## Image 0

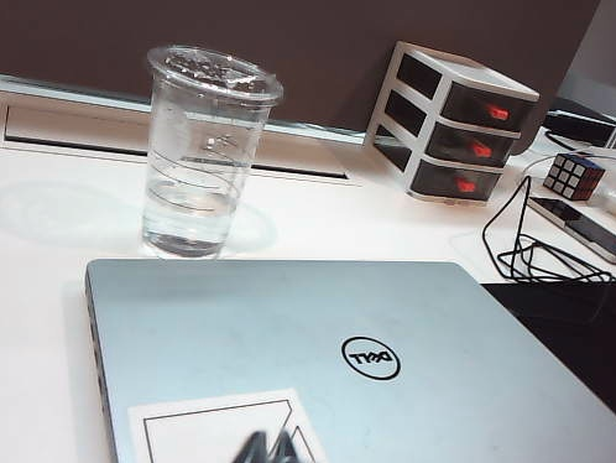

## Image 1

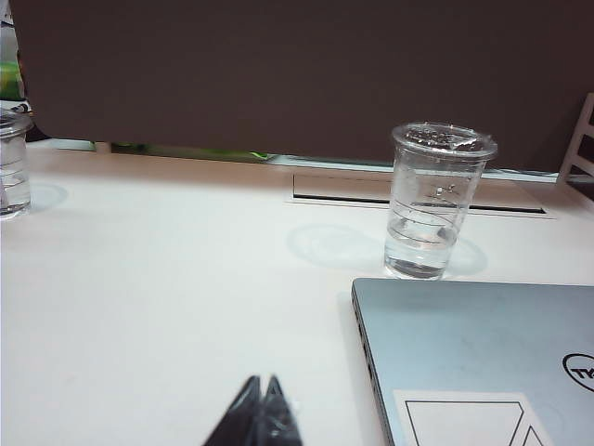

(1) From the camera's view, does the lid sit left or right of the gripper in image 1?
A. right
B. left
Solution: A.
